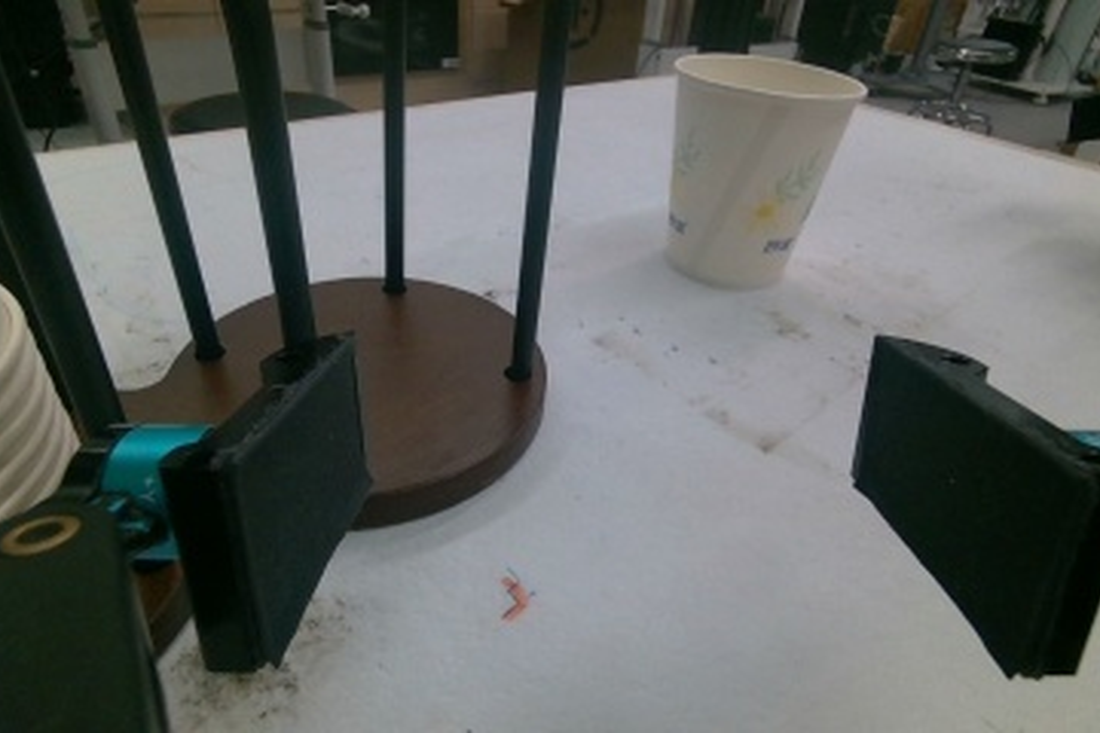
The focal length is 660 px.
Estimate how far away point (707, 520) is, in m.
0.169
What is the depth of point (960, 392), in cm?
8.2
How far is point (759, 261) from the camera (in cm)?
27.4
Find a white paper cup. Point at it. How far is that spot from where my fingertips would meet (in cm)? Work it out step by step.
Where the fingertips would meet: at (613, 404), depth ≈ 11.2 cm
White paper cup: at (762, 108), depth ≈ 23.5 cm
Forward = object depth − fingertip depth = 23.5 − 11.2 = 12.3 cm
Right of the fingertips ≈ 6.5 cm
Down from the fingertips ≈ -9.8 cm
Distance = √(forward² + right² + down²) = √(12.3² + 6.5² + (-9.8)²) = 17.0 cm
